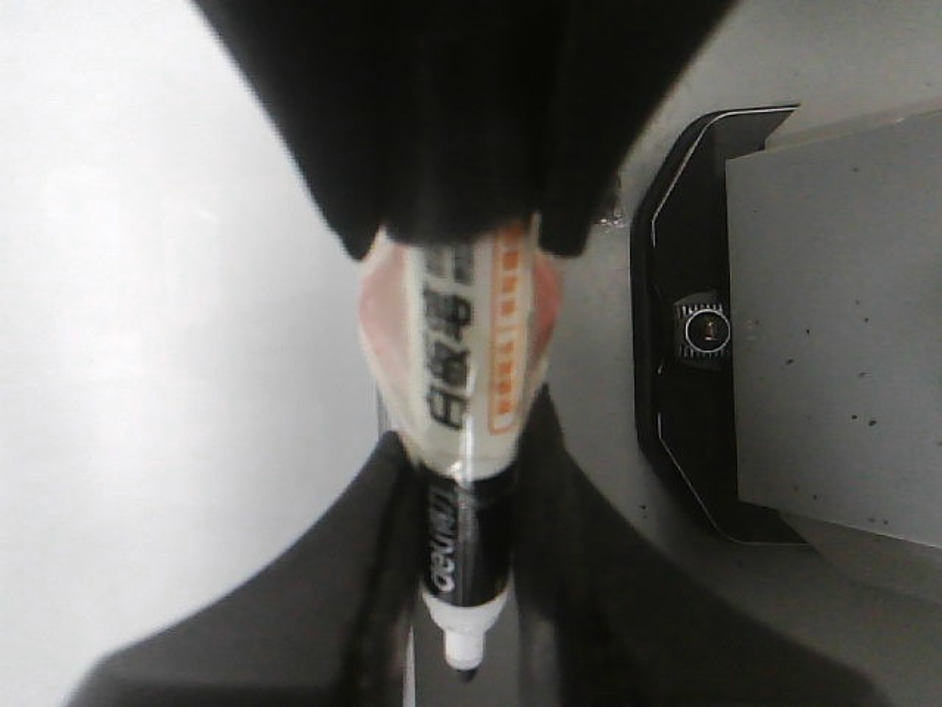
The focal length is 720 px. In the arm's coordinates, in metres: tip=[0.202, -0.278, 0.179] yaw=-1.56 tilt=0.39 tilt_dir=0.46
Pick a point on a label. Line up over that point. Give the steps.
Label: pixel (464, 355)
Spot straight below the gripper: (469, 530)
Error right in the image ≈ 0.002 m
Error up in the image ≈ 0.029 m
Image right, in the arm's axes = (cos(yaw), sin(yaw)) = (cos(-1.56), sin(-1.56)) = (0.011, -1.000)
Image up, in the arm's axes = (-sin(yaw), cos(yaw)) = (1.000, 0.011)
Move = error right · image right + error up · image up = 0.002 · (0.011, -1.000) + 0.029 · (1.000, 0.011) = (0.029, -0.002) m
New position = tip + move = (0.202, -0.278) + (0.029, -0.002) = (0.231, -0.280) m
Length of the move = √(0.029² + (-0.002)²) = 0.029 m
Lined up already (within 0.02 m)? 0.029 ≥ 0.02, so no
